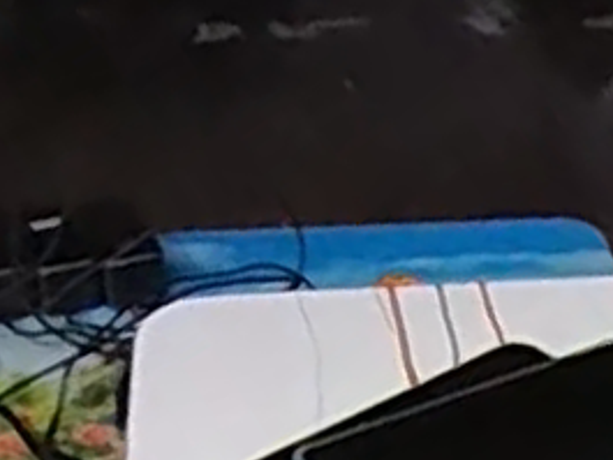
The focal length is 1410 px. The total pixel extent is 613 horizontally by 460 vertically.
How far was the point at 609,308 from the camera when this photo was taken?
67.1 centimetres

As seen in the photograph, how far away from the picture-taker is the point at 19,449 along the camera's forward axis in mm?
1033

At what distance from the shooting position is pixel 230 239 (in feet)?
4.14

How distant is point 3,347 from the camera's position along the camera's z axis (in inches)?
45.40

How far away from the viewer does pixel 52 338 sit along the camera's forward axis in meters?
1.13

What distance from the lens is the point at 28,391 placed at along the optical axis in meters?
1.08
